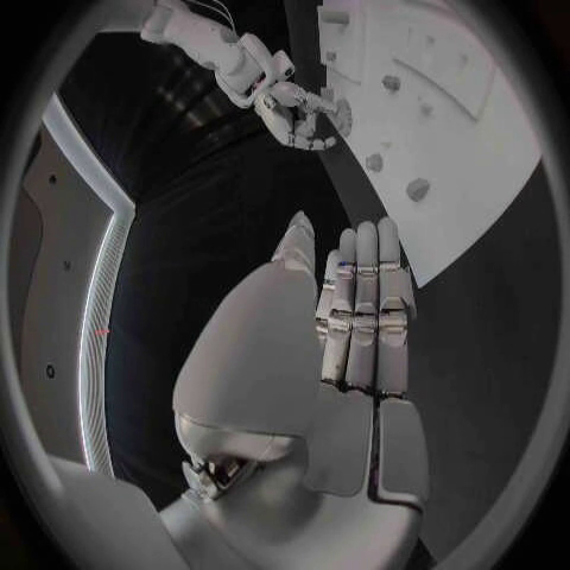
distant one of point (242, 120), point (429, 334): Point (242, 120).
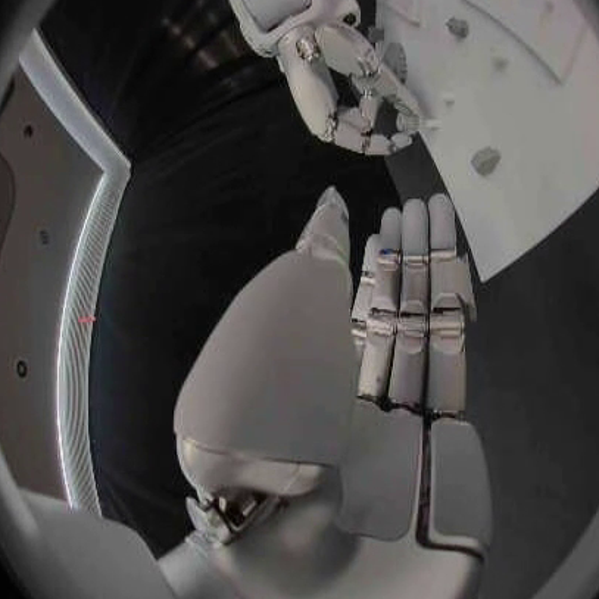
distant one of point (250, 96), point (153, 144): Point (153, 144).
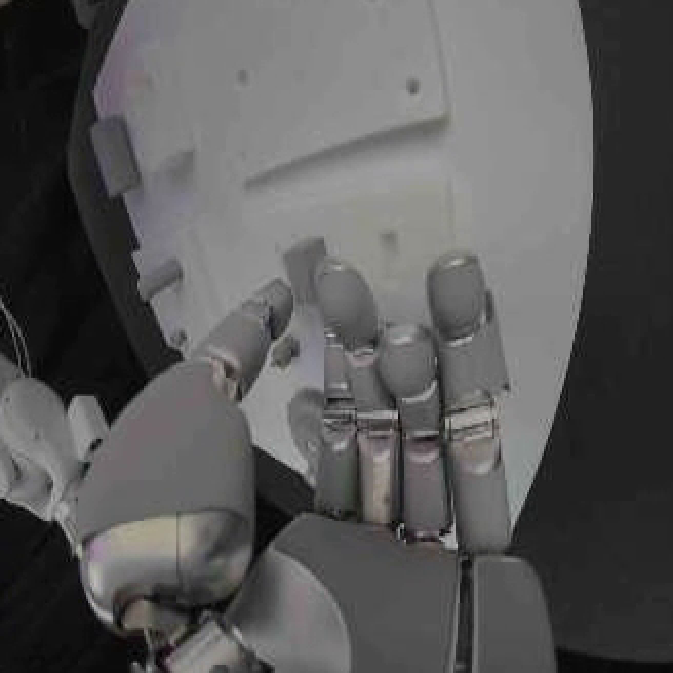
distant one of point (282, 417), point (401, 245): Point (282, 417).
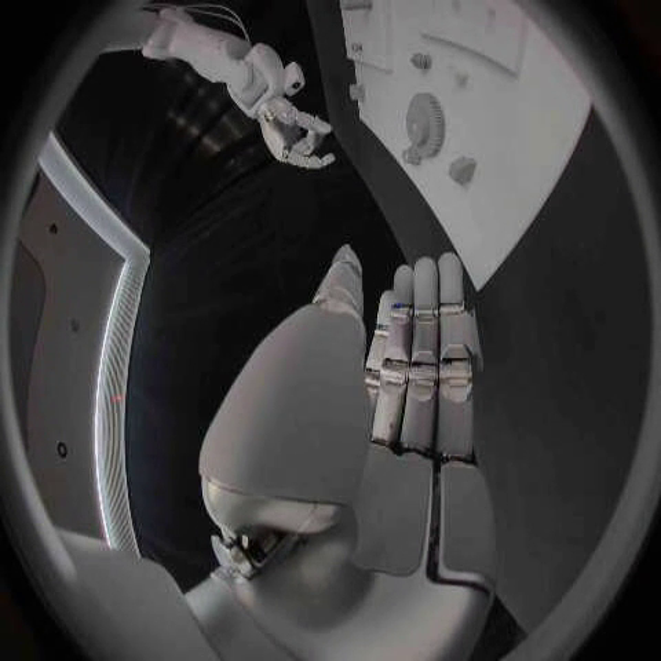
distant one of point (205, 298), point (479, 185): Point (205, 298).
